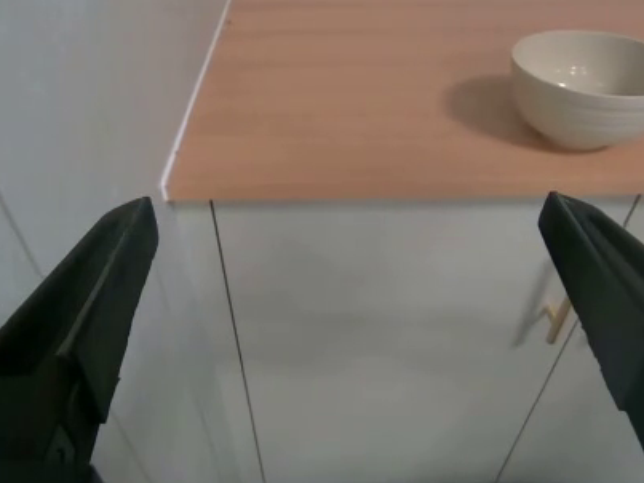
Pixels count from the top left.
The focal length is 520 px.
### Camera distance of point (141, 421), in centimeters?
~38.1 centimeters

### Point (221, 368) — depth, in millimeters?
~628 millimeters

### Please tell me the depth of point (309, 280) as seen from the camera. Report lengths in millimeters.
~514 millimeters

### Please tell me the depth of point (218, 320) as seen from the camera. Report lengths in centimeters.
~55.9 centimeters

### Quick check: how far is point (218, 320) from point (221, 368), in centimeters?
~9.8 centimeters

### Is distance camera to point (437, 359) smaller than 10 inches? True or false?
False

